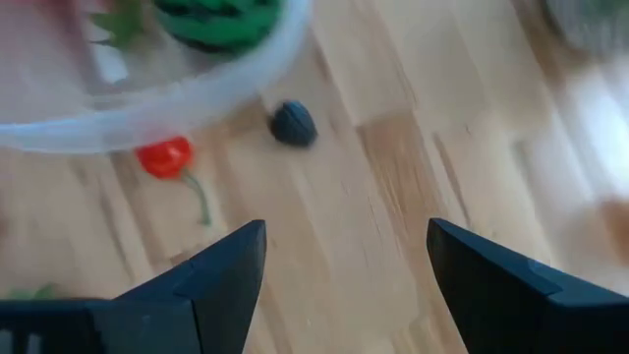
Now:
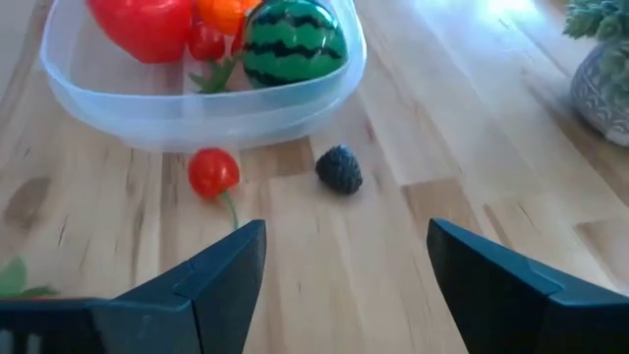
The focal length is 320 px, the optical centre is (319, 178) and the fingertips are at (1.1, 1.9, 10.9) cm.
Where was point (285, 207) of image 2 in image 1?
[246, 171]
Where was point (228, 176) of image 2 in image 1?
[182, 156]
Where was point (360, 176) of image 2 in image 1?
[314, 128]
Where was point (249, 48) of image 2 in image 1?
[165, 9]
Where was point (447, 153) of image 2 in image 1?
[402, 77]
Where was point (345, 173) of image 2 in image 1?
[298, 131]
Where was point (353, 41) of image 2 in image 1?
out of view
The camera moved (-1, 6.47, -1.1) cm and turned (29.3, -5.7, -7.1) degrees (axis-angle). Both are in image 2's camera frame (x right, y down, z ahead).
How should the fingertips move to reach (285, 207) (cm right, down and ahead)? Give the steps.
Same point in image 1: (246, 171)
Lens distortion: small
With the camera's turn undone = (246, 171) rotated by (-29.3, 5.7, 7.1) degrees = (263, 338)
Disparity in y = 338 − 207 = 131 px
Pixels from centre = 338 − 178 = 160 px
Depth = (focal length × move down − pixels from centre × move ahead) ÷ disparity = (320 × 6.47 − 160 × (-1.1)) ÷ 131 = (2070.4 − (-176)) ÷ 131 = 2246.4 ÷ 131 = 17.1 cm
Right of the camera = (x − centre x) × depth ÷ focal length = (285 − 319) × 17.1 ÷ 320 = -1.8 cm
Down from the camera = (y − centre y) × depth ÷ focal length = (207 − 178) × 17.1 ÷ 320 = 1.5 cm
From the fingertips = (right, down, depth) − fingertips = (-1.8, 1.5, 17.1) − (1.1, 1.9, 10.9) = (-2.9, -0.4, 6.2) cm
Would the fingertips close on that exact spot? no
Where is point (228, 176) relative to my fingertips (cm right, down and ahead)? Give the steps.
Same point in image 1: (182, 156)
Lens distortion: small
With the camera's turn undone = (182, 156) rotated by (-29.3, 5.7, 7.1) degrees = (202, 310)
Disparity in y = 310 − 176 = 134 px
Pixels from centre = 310 − 178 = 132 px
Depth = (focal length × move down − pixels from centre × move ahead) ÷ disparity = (320 × 6.47 − 132 × (-1.1)) ÷ 134 = (2070.4 − (-145.2)) ÷ 134 = 2215.6 ÷ 134 = 16.5 cm
Right of the camera = (x − centre x) × depth ÷ focal length = (228 − 319) × 16.5 ÷ 320 = -4.7 cm
Down from the camera = (y − centre y) × depth ÷ focal length = (176 − 178) × 16.5 ÷ 320 = -0.1 cm
From the fingertips = (right, down, depth) − fingertips = (-4.7, -0.1, 16.5) − (1.1, 1.9, 10.9) = (-5.8, -2.0, 5.6) cm
Would the fingertips close on that exact spot? no
